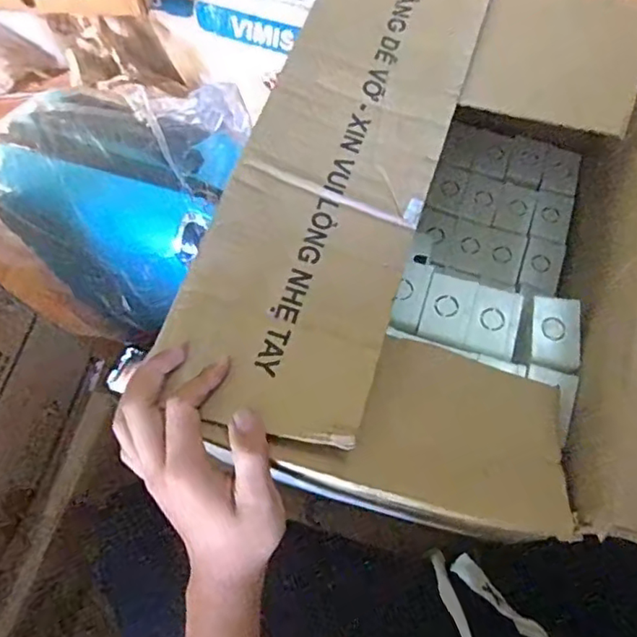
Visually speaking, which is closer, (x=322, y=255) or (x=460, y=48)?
(x=322, y=255)

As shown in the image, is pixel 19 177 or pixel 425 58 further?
pixel 19 177

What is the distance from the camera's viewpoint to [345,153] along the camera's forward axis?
46.5cm

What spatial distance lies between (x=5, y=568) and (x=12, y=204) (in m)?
0.421

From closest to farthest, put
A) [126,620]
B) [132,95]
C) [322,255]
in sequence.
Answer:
[322,255] → [132,95] → [126,620]

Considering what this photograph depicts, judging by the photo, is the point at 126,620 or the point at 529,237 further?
the point at 126,620

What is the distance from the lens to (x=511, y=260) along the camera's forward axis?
60.7cm

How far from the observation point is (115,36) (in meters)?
1.318

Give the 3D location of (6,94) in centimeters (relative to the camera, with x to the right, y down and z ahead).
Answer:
(-76.6, -56.0, 154.4)

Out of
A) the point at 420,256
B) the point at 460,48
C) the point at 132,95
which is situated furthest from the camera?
the point at 132,95

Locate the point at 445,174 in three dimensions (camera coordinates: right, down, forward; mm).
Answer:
(152, -168, 654)

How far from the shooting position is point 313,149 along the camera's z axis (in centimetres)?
46.3

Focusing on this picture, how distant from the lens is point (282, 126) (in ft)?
1.530

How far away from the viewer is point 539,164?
647 mm

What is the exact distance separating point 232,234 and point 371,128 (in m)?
0.149

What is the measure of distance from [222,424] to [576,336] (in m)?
0.296

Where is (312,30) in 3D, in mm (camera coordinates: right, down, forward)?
(-1, -250, 505)

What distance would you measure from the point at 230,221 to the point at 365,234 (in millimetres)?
101

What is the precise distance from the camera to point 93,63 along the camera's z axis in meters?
1.325

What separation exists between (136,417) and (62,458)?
442 millimetres

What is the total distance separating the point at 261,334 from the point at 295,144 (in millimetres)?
164

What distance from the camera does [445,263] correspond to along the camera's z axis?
24.04 inches

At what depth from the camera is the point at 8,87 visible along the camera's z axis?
1.533 metres
